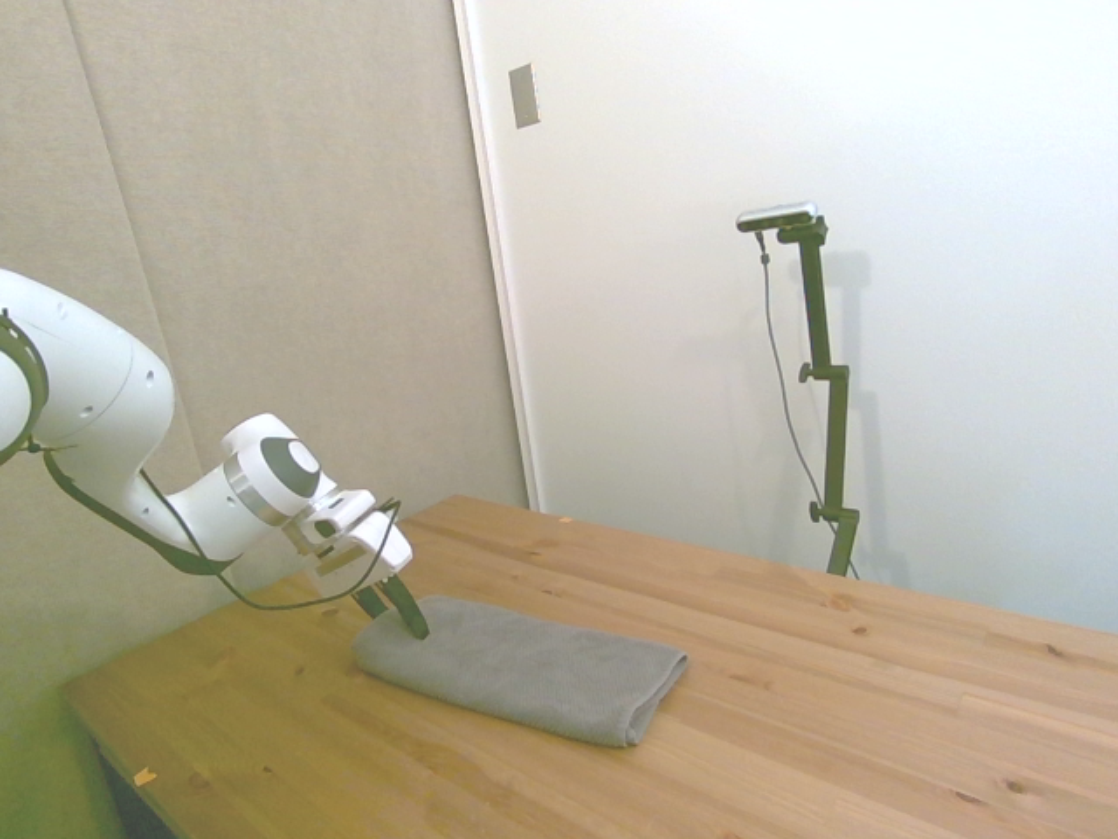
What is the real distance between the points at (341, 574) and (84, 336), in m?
0.463
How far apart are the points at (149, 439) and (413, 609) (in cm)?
40.4
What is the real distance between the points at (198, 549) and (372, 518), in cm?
18.9
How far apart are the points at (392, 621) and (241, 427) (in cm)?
32.1
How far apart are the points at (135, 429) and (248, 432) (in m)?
0.244
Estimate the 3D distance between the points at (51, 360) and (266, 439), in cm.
28.8
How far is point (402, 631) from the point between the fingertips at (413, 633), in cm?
2.7
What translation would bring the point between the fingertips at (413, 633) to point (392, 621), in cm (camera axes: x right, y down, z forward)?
-3.1, -1.2, 1.5
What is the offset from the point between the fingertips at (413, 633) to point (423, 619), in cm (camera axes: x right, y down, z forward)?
1.8, -2.5, -2.1
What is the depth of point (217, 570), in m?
0.778
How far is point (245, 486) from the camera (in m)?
0.748
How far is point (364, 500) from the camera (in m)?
0.846
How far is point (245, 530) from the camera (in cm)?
76.0
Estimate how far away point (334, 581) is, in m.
0.916
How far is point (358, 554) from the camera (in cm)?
85.3
